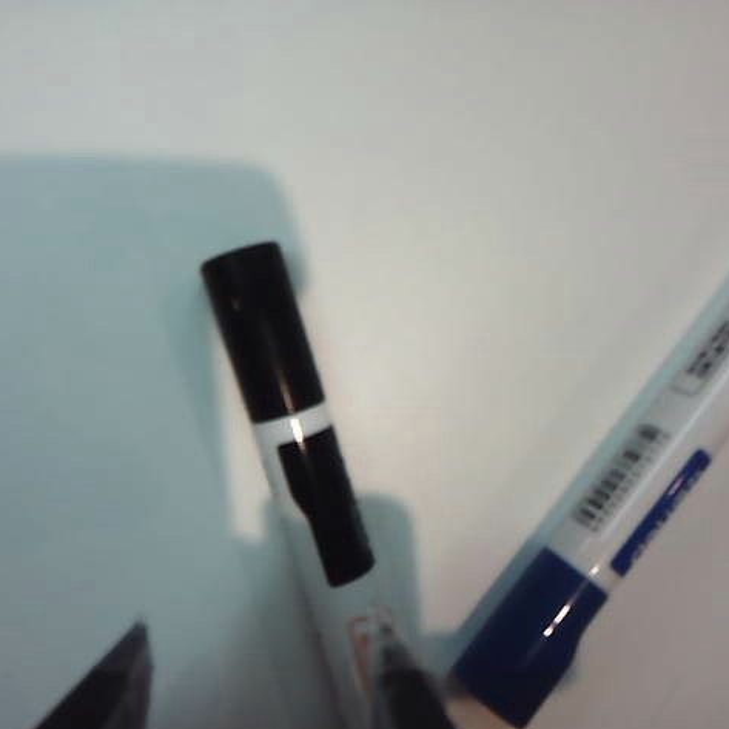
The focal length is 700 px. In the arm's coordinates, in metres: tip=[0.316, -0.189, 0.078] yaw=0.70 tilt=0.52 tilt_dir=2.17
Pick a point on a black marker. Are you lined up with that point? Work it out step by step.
Black marker: at (288, 413)
Going straight down, the gripper lands at: (271, 563)
Gap right in the image ≈ 0.003 m
Gap up in the image ≈ 0.031 m
Image right, in the arm's axes = (cos(yaw), sin(yaw)) = (cos(0.70), sin(0.70)) = (0.765, 0.644)
Image up, in the arm's axes = (-sin(yaw), cos(yaw)) = (-0.644, 0.765)
Move = gap right × image right + gap up × image up = 0.003 × (0.765, 0.644) + 0.031 × (-0.644, 0.765) = (-0.018, 0.026) m
Goal = tip + move = (0.316, -0.189) + (-0.018, 0.026) = (0.298, -0.163) m
Length of the move = √((-0.018)² + 0.026²) = 0.032 m
Lined up (within 0.02 m)? 0.032 ≥ 0.02, so no
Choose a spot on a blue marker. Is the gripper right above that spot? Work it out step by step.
Blue marker: at (641, 517)
Going straight down, the gripper lands at: (271, 563)
Gap right in the image ≈ 0.070 m
Gap up in the image ≈ 0.013 m
Image right, in the arm's axes = (cos(yaw), sin(yaw)) = (cos(0.70), sin(0.70)) = (0.765, 0.644)
Image up, in the arm's axes = (-sin(yaw), cos(yaw)) = (-0.644, 0.765)
Move = gap right × image right + gap up × image up = 0.070 × (0.765, 0.644) + 0.013 × (-0.644, 0.765) = (0.045, 0.055) m
Goal = tip + move = (0.316, -0.189) + (0.045, 0.055) = (0.361, -0.134) m
Length of the move = √(0.045² + 0.055²) = 0.071 m
Lined up (within 0.02 m)? 0.071 ≥ 0.02, so no
